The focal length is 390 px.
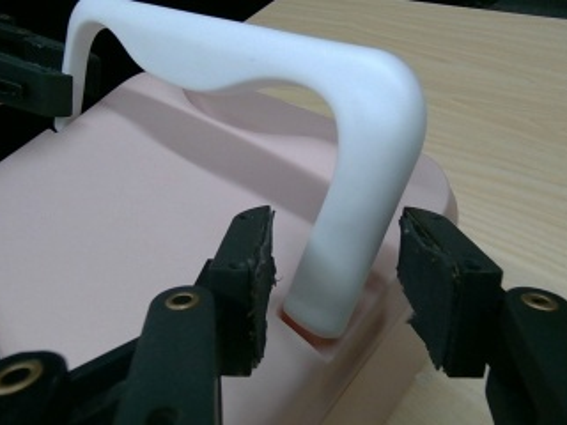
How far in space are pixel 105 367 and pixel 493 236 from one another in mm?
274

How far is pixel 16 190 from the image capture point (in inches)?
7.94

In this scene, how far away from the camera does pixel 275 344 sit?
10.2 centimetres

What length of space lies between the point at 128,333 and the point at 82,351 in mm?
15

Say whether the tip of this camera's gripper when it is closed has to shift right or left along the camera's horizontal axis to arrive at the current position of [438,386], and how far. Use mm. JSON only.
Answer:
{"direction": "right", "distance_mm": 77}

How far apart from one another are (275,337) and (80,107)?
0.634 feet

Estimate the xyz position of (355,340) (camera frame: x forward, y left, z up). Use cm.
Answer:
(11.0, -2.1, -3.7)

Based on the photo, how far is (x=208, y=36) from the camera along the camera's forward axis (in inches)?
5.06

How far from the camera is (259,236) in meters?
0.087

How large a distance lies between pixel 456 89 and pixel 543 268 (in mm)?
207

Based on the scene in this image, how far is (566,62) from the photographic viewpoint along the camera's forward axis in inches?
14.12

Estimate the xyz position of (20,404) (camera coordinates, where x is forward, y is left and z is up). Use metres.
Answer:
(0.052, 0.034, -0.025)

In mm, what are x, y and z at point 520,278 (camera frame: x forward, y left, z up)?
(246, -157, -44)

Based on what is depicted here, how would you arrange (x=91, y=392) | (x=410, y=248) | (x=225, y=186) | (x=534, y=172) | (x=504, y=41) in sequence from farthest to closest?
(x=504, y=41) → (x=534, y=172) → (x=225, y=186) → (x=410, y=248) → (x=91, y=392)

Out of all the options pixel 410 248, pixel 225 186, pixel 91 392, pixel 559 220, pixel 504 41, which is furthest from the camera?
pixel 504 41

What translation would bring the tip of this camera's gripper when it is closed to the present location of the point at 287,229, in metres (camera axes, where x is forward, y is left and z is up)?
(0.037, 0.013, 0.000)

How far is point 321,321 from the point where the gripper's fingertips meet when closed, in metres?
0.025

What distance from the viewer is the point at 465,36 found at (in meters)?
0.429

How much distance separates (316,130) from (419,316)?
0.119 m

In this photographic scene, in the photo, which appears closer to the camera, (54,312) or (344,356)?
(344,356)

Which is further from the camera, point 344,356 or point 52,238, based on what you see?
point 52,238

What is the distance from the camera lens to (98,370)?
2.54 inches

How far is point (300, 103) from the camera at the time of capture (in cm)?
43.0

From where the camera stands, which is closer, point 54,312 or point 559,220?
point 54,312

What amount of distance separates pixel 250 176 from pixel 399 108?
0.341 ft

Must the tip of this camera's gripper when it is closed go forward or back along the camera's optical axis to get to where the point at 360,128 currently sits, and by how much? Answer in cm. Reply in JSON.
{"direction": "back", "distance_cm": 2.8}

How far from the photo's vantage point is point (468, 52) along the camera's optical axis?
0.409 metres
